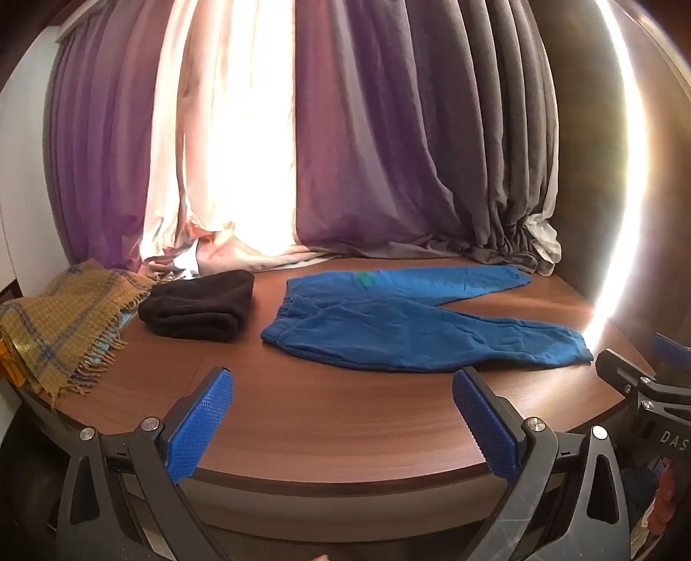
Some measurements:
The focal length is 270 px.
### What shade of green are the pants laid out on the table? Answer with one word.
Blue

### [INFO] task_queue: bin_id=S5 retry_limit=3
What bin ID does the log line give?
The bin ID is S5.

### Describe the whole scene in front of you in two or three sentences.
A brown wooden table stands in front of purple and grey curtains, with bright light coming through a pale section. On it are a yellowish checked cloth with a fringe on the left, a folded dark cloth, and blue pants laid out flat. My gripper's jaws with blue pads reach in from the bottom, and a bright light strip runs up the right side.

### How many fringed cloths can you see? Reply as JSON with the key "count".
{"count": 1}

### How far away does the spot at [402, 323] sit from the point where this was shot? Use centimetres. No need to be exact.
44

